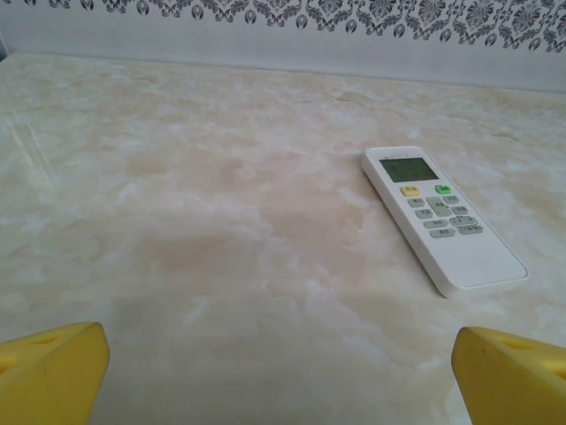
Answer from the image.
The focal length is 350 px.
Prompt: Along its longest axis, how long is the white remote control near (466, 258)?
A) 25.0 centimetres
B) 13.0 centimetres
C) 48.2 centimetres
Response: B

Prompt: What's the range from the camera to the white remote control near (466, 258)?
A) 80.1 centimetres
B) 159.9 centimetres
C) 20.1 centimetres
D) 40.1 centimetres
Response: C

